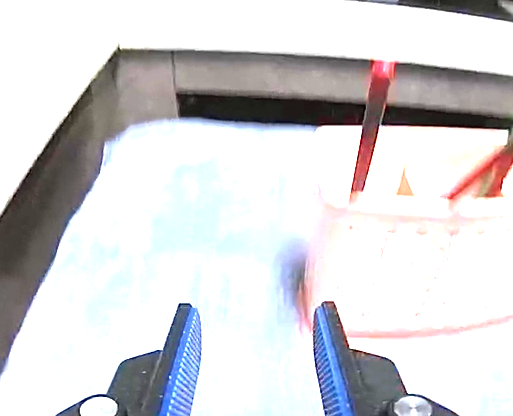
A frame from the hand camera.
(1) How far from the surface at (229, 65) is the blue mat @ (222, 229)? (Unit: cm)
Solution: 34.1 centimeters
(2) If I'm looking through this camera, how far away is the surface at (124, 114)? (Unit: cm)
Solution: 76.1 centimeters
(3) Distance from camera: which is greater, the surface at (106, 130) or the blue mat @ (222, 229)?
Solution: the surface at (106, 130)
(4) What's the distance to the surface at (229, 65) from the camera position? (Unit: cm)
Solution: 69.1 centimeters
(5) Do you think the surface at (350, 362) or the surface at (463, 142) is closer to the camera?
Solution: the surface at (350, 362)
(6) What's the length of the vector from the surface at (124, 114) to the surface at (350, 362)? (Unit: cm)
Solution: 72.6 centimeters
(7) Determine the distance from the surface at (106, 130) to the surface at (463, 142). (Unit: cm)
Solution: 53.7 centimeters
